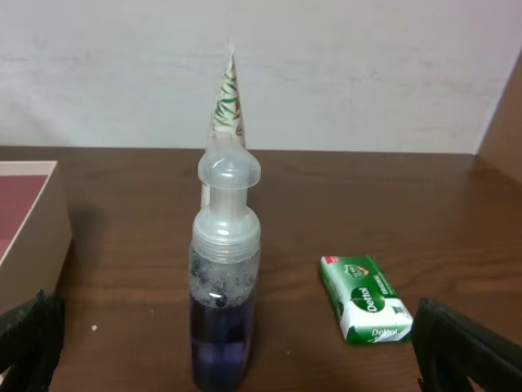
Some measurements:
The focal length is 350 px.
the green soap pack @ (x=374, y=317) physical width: 2 inches
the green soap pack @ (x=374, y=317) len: 3 inches
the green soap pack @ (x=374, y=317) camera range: 11 inches
